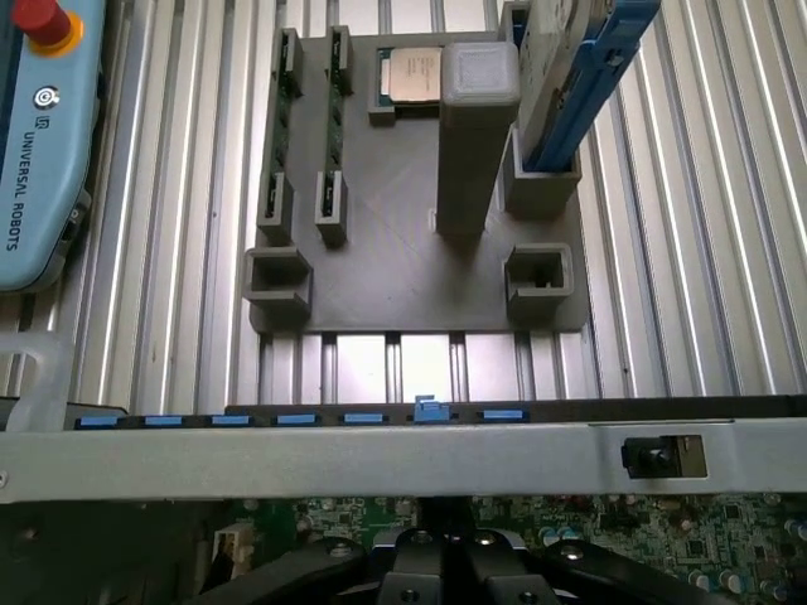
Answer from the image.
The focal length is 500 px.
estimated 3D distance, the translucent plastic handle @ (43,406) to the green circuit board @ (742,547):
31.3 cm
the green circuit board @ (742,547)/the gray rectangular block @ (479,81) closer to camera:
The gray rectangular block
